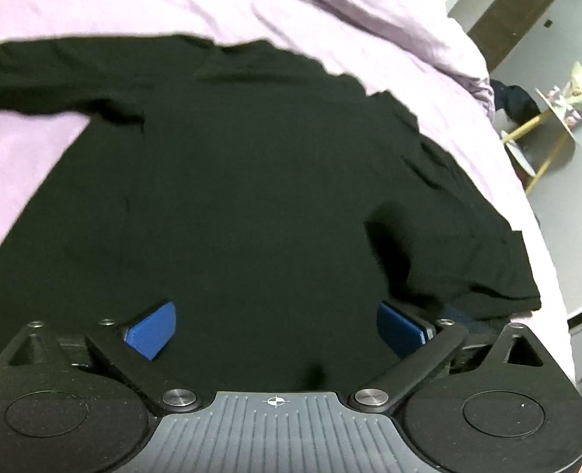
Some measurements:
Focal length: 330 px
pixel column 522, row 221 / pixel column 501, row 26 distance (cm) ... 321.1
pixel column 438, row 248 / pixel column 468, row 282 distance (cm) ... 4.7
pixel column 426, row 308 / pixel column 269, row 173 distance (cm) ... 15.9
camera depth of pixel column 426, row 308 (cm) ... 23.6
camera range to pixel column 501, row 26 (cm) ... 222.2
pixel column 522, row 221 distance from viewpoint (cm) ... 44.5
